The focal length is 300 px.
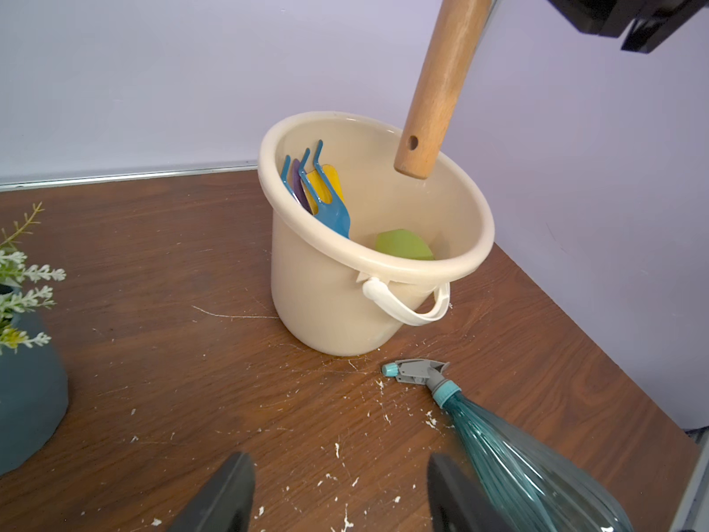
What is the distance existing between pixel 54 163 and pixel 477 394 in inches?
25.16

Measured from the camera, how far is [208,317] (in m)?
0.332

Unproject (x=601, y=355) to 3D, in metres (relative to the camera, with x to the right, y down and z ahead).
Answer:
(0.411, 0.140, 0.517)

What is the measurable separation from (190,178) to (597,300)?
0.725 metres

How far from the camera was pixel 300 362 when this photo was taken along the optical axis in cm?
33.3

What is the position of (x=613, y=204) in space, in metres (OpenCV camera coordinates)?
(0.424, -0.093, 0.528)

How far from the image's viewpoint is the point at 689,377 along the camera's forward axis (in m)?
0.487

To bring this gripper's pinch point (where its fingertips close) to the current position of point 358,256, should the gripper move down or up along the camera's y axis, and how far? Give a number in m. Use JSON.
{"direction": "up", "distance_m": 0.062}

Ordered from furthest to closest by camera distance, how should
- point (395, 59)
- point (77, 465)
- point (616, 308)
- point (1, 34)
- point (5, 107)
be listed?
point (395, 59)
point (616, 308)
point (5, 107)
point (1, 34)
point (77, 465)

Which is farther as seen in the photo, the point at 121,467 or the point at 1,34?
the point at 1,34

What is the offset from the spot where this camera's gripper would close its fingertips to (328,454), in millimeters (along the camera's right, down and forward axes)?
(-20, 118, 192)

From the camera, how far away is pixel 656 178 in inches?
19.10

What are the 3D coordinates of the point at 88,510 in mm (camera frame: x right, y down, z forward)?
(-205, 175, 205)

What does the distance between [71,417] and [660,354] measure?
787 millimetres

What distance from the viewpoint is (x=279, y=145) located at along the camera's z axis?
263 mm

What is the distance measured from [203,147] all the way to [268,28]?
0.649ft

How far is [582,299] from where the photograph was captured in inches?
22.77

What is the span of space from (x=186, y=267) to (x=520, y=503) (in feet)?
1.403

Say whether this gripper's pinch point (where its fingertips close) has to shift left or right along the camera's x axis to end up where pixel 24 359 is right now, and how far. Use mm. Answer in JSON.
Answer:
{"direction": "left", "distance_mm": 203}

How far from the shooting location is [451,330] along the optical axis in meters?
0.440

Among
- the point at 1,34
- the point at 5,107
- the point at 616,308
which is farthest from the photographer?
the point at 616,308

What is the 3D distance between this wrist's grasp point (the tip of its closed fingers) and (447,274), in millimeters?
159

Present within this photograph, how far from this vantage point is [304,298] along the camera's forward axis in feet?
0.922

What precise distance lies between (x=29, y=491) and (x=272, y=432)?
0.185 meters

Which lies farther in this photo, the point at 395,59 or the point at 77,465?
the point at 395,59

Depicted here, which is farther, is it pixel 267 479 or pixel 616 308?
pixel 616 308

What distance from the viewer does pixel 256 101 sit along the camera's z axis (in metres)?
0.512
